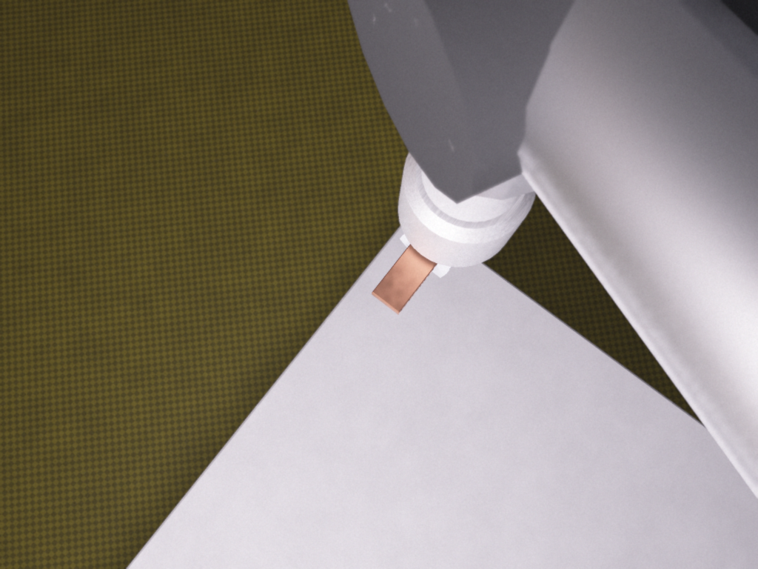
In this picture, how far from the camera is the spot at (x=605, y=172)?
=> 0.15 meters
I want to know how far the spot at (x=237, y=345) is from the spot at (x=172, y=441).
=> 0.23 meters
Camera distance of the spot at (x=578, y=97)?
=> 0.15 meters
Please report the distance between the lens and the spot at (x=237, y=345).
=> 1.55 meters
